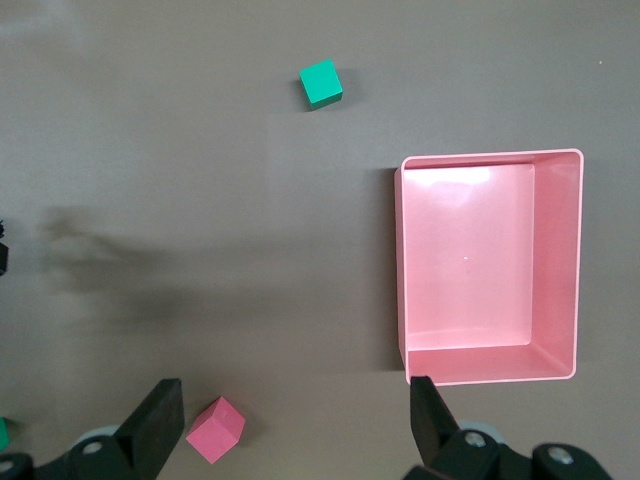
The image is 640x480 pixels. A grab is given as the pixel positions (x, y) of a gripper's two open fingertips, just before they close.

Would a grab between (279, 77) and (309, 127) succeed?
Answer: No

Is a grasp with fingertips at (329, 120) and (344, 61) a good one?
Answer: No

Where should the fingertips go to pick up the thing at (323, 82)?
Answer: [[299, 95], [343, 78]]

